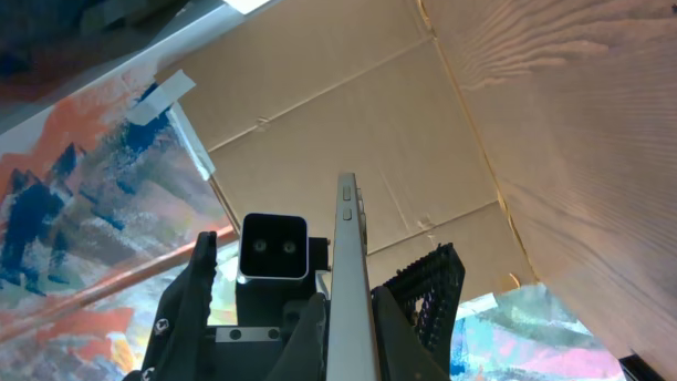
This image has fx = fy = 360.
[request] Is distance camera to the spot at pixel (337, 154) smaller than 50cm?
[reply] no
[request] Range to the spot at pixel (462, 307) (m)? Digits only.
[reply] 0.868
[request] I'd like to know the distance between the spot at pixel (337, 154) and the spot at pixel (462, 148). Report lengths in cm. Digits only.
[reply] 27.7
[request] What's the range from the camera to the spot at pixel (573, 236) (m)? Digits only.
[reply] 0.480
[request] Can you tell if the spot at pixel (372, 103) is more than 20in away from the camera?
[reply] yes
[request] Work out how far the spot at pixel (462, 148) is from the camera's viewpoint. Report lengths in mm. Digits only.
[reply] 785
